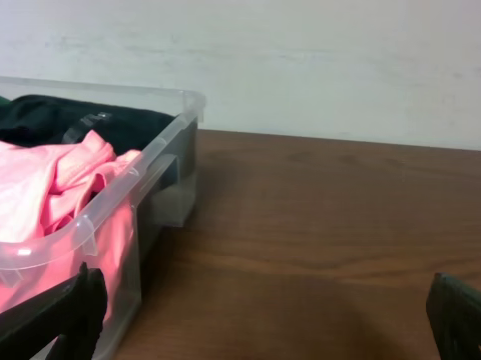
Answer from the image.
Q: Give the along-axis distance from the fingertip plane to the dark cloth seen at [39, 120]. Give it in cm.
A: 21.8 cm.
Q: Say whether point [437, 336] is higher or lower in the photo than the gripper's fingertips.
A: Lower.
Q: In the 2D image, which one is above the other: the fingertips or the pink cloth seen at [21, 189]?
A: The pink cloth seen at [21, 189].
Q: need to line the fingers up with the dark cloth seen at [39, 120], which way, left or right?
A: Left.
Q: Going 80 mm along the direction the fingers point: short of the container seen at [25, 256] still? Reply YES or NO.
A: NO.
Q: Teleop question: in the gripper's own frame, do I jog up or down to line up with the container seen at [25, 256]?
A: Down.
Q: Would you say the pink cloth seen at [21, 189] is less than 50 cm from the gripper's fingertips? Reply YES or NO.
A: YES.
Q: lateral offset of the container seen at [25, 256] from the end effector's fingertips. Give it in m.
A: Left by 0.118 m.
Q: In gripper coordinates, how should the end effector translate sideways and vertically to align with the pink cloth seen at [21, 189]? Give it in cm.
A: Left by 16.3 cm; down by 2.4 cm.
